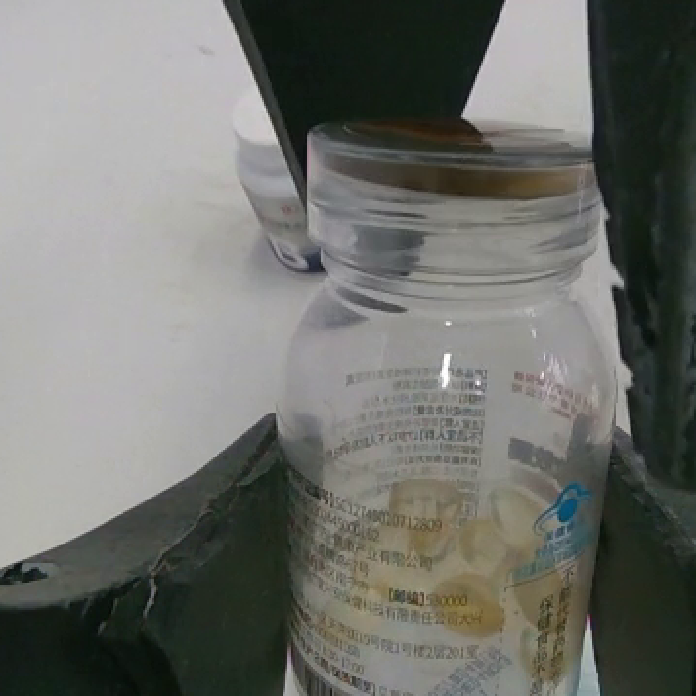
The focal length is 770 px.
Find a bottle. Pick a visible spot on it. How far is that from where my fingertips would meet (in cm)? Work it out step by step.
Where the fingertips would meet: pixel (445, 433), depth ≈ 14.9 cm
Bottle: pixel (450, 386), depth ≈ 9.6 cm
Forward = object depth - fingertip depth = 9.6 - 14.9 = -5.3 cm
Right of the fingertips ≈ 0.1 cm
Down from the fingertips ≈ -1.2 cm
Straight-line distance = √(forward² + right² + down²) = √((-5.3)² + 0.1² + (-1.2)²) = 5.4 cm
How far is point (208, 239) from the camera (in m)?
0.390
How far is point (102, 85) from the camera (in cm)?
45.7
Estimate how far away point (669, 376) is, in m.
0.066
